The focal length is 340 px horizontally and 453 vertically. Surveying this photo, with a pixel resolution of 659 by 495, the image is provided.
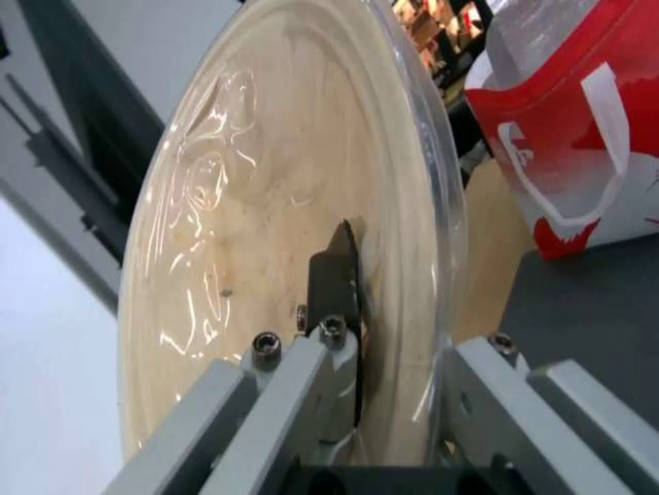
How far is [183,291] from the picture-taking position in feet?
0.640

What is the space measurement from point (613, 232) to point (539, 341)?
154 millimetres

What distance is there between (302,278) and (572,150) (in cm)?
41.2

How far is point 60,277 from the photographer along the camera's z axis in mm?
554

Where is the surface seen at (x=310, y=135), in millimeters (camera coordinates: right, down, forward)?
(-10, -43, 168)

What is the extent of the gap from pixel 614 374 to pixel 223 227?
0.487 meters

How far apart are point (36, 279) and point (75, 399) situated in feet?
0.526

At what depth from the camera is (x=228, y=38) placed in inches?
7.38

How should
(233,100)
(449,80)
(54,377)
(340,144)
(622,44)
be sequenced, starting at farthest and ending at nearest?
(449,80), (54,377), (622,44), (233,100), (340,144)

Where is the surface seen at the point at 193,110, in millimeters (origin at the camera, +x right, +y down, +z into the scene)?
(-83, -63, 201)

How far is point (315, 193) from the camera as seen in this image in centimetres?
16.9

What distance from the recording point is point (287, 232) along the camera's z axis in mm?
183

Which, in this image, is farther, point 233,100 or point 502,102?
point 502,102

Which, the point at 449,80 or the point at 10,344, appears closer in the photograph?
the point at 10,344

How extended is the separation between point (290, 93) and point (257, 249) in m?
0.067

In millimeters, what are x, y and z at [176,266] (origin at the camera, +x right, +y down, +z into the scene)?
(-91, 8, 197)

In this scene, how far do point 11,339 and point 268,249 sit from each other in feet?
1.897

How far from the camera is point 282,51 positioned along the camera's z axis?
0.552ft

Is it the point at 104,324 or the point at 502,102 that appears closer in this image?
the point at 502,102

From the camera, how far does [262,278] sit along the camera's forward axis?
7.42 inches

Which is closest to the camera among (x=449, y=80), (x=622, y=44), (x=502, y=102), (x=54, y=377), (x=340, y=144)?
(x=340, y=144)

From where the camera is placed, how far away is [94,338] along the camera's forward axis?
0.564 m

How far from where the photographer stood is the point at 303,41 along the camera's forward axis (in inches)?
6.15
